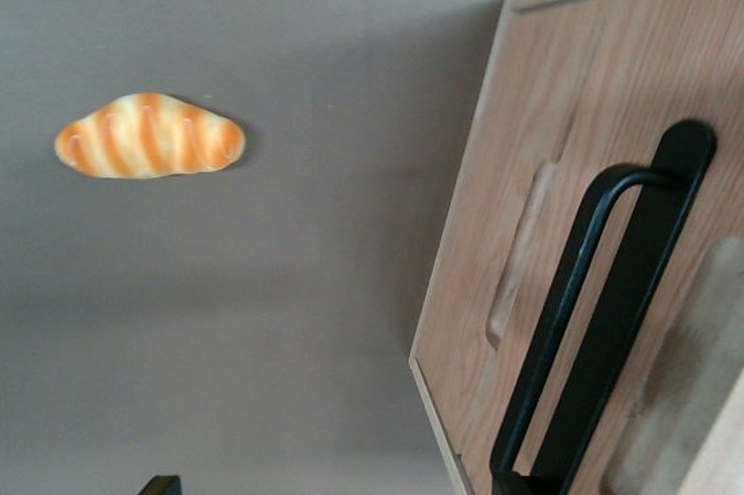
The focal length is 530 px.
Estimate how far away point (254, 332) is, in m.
0.498
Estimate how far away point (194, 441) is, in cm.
53.5
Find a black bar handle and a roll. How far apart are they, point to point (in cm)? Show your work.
Black bar handle: at (600, 322), depth ≈ 24.2 cm
Roll: at (150, 136), depth ≈ 38.7 cm
Difference across the image ≈ 29.9 cm
Depth difference = 38.7 - 24.2 = 14.5 cm
Straight-line distance = sqrt(difference across the image^2 + depth difference^2) = sqrt(29.9^2 + 14.5^2) = 33.2 cm
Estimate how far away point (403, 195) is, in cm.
46.7
